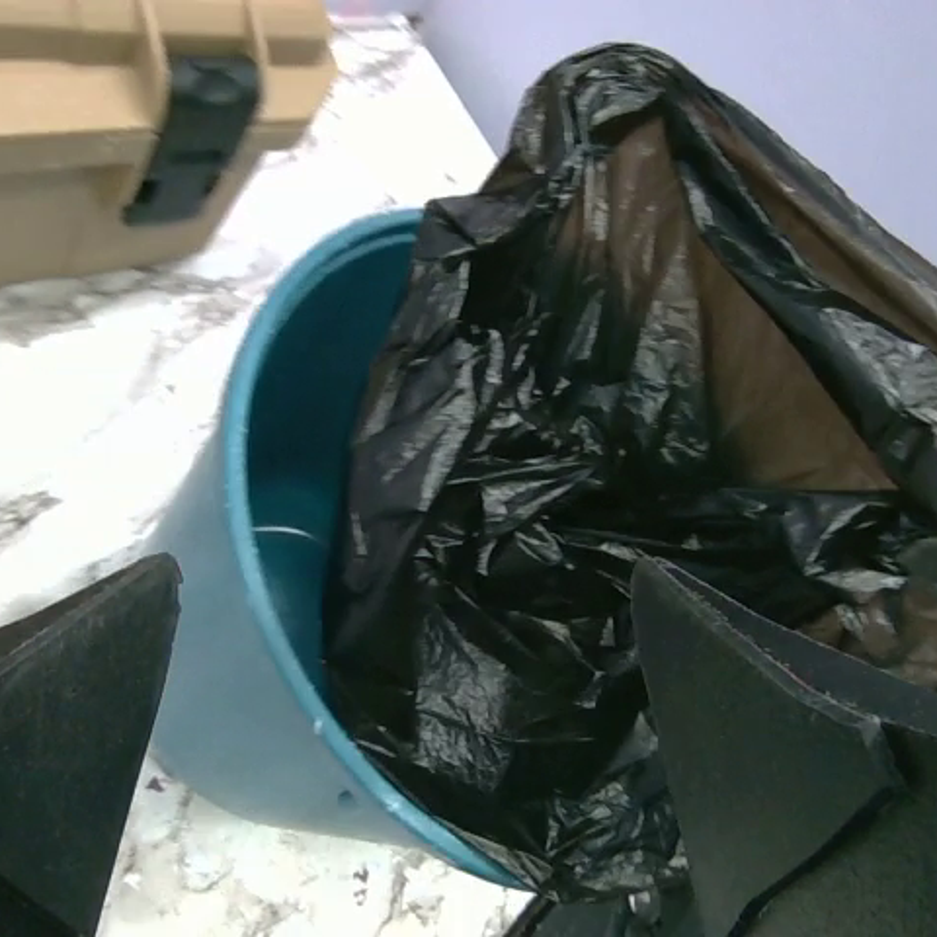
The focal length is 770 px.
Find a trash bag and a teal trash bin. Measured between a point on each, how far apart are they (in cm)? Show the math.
Trash bag: at (662, 350), depth ≈ 22.5 cm
Teal trash bin: at (282, 428), depth ≈ 42.2 cm
Gap in the image plane ≈ 15.2 cm
Depth gap = 42.2 - 22.5 = 19.7 cm
Distance = sqrt(gap in the image plane^2 + depth gap^2) = sqrt(15.2^2 + 19.7^2) = 24.9 cm
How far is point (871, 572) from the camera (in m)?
0.207
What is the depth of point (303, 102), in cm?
40.8
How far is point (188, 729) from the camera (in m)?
0.324
